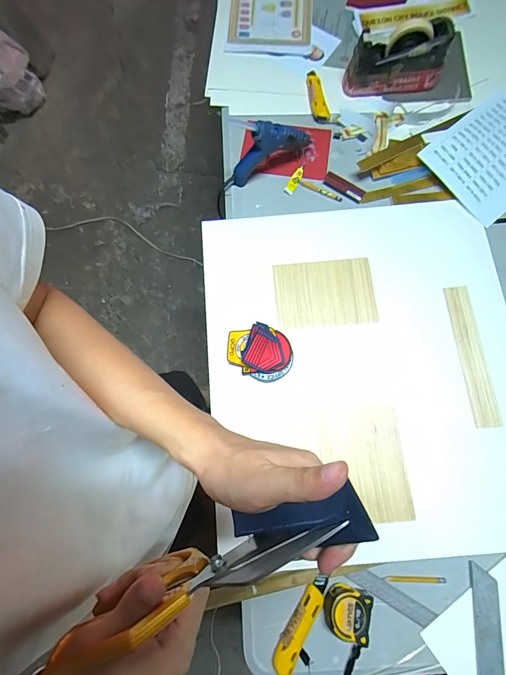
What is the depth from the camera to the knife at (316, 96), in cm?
80.5
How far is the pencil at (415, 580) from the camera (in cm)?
55.8
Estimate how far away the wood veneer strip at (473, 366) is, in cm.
64.9
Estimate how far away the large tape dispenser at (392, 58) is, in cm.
75.8
